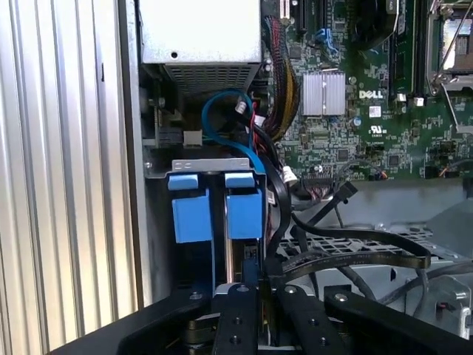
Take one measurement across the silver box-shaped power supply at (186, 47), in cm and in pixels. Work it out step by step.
Physical size ≈ 6.2 cm
Edge pixels: (142, 47), (261, 47)
Apparent size = 261 - 142 = 119 px
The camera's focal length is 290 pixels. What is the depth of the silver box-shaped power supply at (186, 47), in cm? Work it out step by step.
Depth = focal length · physical size / apparent size = 290 · 6.2 / 119 = 15.1 cm
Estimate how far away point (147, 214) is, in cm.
16.0
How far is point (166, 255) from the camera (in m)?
0.223
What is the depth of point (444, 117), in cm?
31.8
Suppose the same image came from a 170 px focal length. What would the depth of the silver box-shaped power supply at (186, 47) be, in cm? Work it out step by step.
Depth = focal length · physical size / apparent size = 170 · 6.2 / 119 = 8.9 cm
